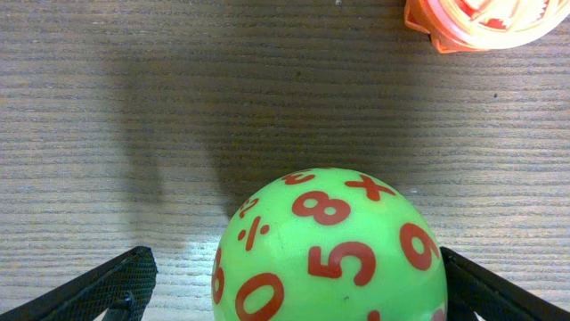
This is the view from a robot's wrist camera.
- To widen the gap between the bright green ball and the orange toy by moving only the orange toy, should it be shoved left or right in the image?
= right
- Is it false that the orange toy sits right of the photo's centre?
= no
- Counting pixel rows from the top of the image, which of the bright green ball or the orange toy has the lower row index?
= the orange toy
- Once the picture is rotated 180 degrees, which would have the smaller top-origin y pixel value, the orange toy or the bright green ball?
= the bright green ball
